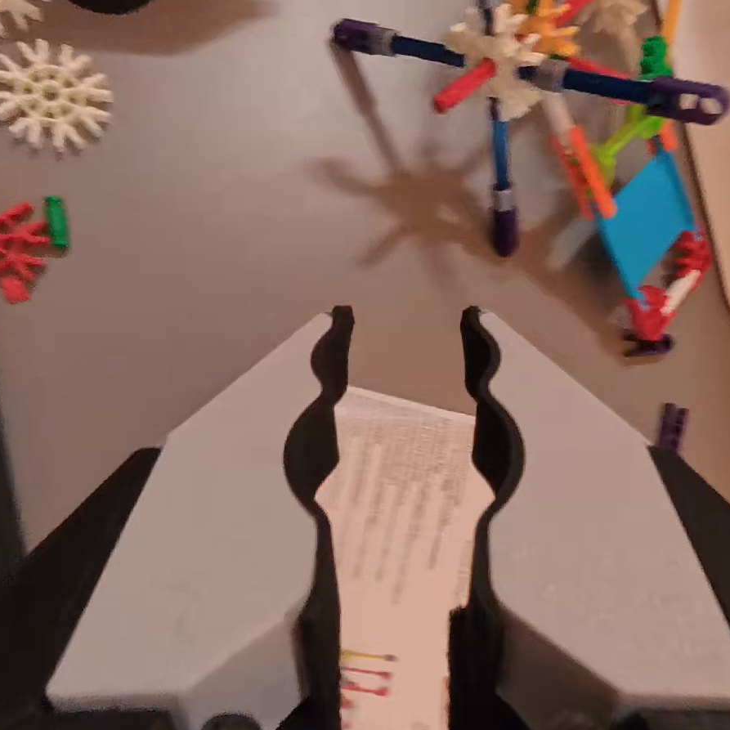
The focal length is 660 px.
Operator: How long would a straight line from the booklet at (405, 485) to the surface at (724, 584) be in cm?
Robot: Around 19.0 centimeters
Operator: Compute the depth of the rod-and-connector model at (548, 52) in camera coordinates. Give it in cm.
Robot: Around 22.4 centimeters
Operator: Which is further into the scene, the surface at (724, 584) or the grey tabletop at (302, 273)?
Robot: The grey tabletop at (302, 273)
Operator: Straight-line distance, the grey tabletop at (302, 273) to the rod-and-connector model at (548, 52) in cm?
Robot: Around 11.8 centimeters
